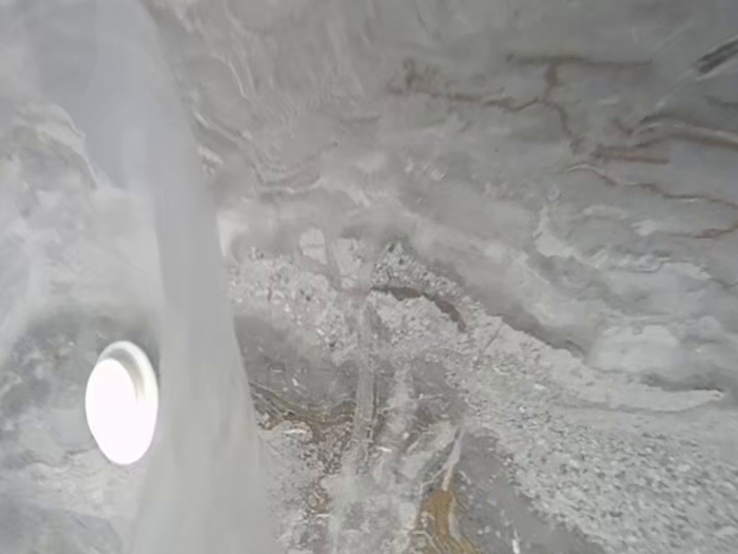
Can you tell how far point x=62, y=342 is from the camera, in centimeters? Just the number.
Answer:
35.1
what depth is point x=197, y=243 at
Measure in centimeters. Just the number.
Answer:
33.5
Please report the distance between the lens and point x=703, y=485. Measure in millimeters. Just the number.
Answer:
259
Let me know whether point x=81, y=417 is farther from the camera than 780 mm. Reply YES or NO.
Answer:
NO
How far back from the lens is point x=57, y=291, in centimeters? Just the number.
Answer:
35.7
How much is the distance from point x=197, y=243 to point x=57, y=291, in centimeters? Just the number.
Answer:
9.0
